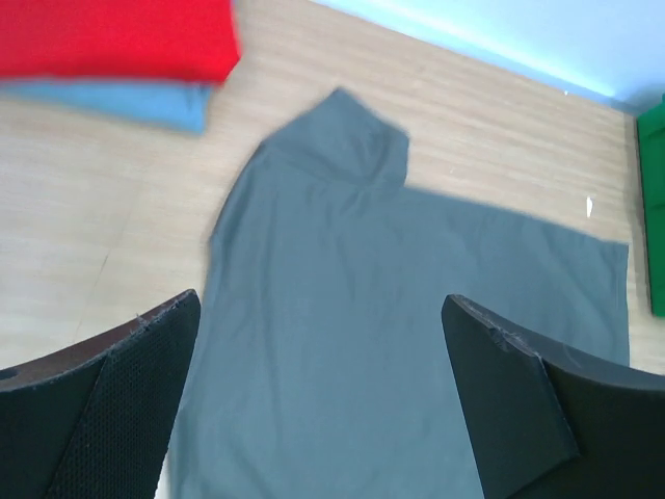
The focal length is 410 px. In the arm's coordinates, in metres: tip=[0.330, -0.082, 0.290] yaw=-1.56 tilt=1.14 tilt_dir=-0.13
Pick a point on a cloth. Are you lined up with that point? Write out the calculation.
Cloth: pixel (319, 395)
Where the gripper would land if it went straight down: (240, 334)
Gap right in the image ≈ 0.083 m
Gap up in the image ≈ -0.060 m
Image right, in the arm's axes = (cos(yaw), sin(yaw)) = (cos(-1.56), sin(-1.56)) = (0.011, -1.000)
Image up, in the arm's axes = (-sin(yaw), cos(yaw)) = (1.000, 0.011)
Move = gap right * image right + gap up * image up = 0.083 * (0.011, -1.000) + (-0.060) * (1.000, 0.011) = (-0.059, -0.084) m
Target = tip + move = (0.330, -0.082) + (-0.059, -0.084) = (0.271, -0.166) m
Distance to move = sqrt((-0.059)^2 + (-0.084)^2) = 0.103 m
Lined up (within 0.02 m)? 0.103 >= 0.02, so no
